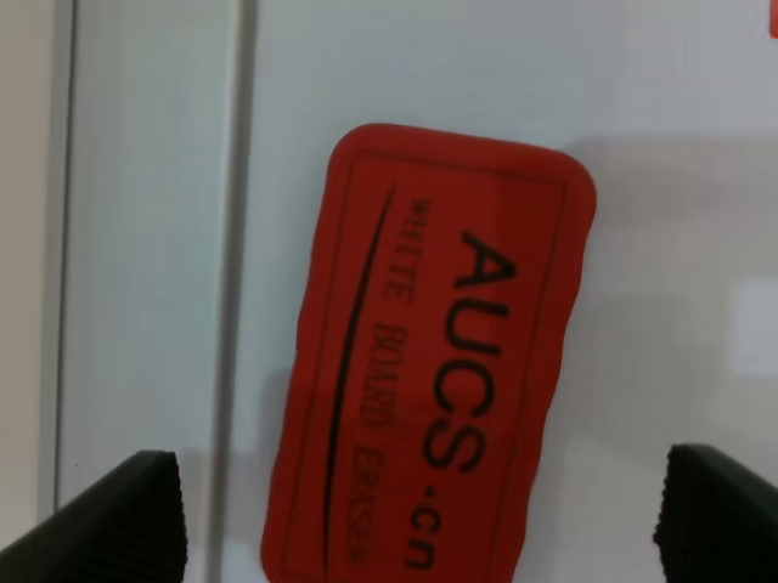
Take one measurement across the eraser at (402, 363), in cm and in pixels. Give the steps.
Actual size ~ 5.2 cm
Edges: (297, 344), (554, 392)
Size in pixels = sqrt((554 - 297)**2 + (392 - 344)**2) = 261 px
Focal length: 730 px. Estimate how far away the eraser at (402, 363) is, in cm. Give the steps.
Distance from the camera = focal length * actual size / size in pixels = 730 * 5.2 / 261 = 14.5 cm
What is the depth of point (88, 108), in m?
0.168
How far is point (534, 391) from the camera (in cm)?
14.2
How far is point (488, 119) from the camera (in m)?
0.150
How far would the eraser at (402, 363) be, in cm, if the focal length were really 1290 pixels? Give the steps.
Distance from the camera = focal length * actual size / size in pixels = 1290 * 5.2 / 261 = 25.7 cm
